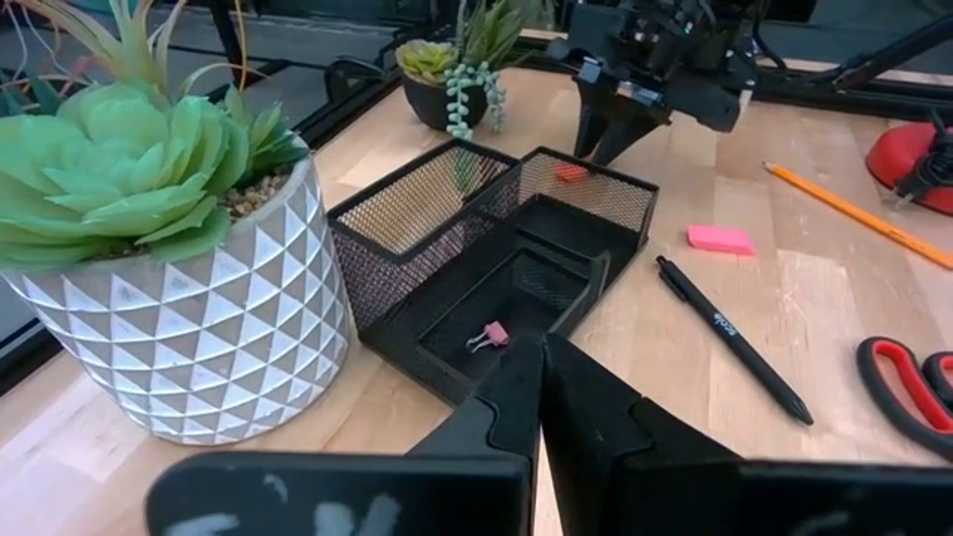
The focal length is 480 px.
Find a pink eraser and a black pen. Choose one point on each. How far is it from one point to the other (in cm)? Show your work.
Pink eraser: pixel (712, 238), depth ≈ 37.3 cm
Black pen: pixel (687, 291), depth ≈ 32.9 cm
Gap across the image ≈ 5.5 cm
Depth gap = 37.3 − 32.9 = 4.4 cm
Straight-line distance = √(gap across the image² + depth gap²) = √(5.5² + 4.4²) = 7.0 cm
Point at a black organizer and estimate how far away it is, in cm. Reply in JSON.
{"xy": [487, 237], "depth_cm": 32.0}
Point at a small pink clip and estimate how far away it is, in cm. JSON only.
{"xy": [495, 335], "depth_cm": 29.7}
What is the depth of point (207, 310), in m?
0.192
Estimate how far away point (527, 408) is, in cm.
6.9
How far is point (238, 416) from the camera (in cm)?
23.7
